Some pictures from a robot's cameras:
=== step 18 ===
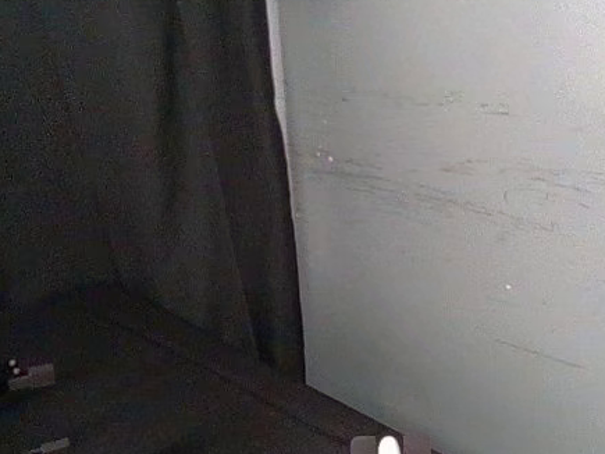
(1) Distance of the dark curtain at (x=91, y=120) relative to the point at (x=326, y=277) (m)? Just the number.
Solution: 0.460
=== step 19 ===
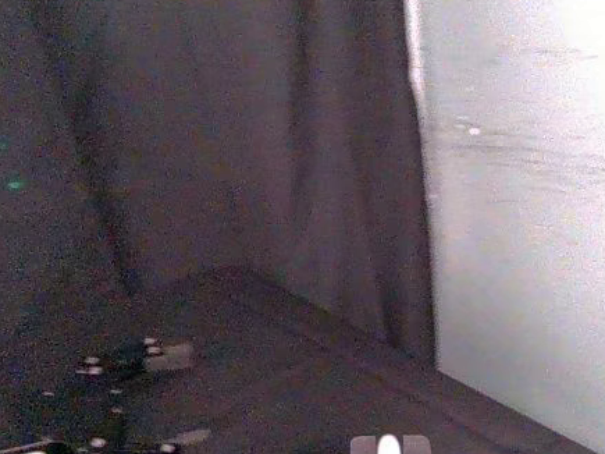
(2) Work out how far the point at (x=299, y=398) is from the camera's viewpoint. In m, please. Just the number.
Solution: 0.540
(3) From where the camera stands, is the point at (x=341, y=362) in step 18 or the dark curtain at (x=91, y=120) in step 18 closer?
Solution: dark curtain at (x=91, y=120) in step 18
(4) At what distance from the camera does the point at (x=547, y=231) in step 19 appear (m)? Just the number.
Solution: 0.733
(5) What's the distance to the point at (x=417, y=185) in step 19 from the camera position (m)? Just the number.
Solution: 0.858
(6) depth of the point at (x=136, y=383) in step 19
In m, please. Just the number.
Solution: 0.614
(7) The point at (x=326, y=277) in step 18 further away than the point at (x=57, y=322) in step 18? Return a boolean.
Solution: True
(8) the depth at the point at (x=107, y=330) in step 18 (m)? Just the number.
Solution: 0.781
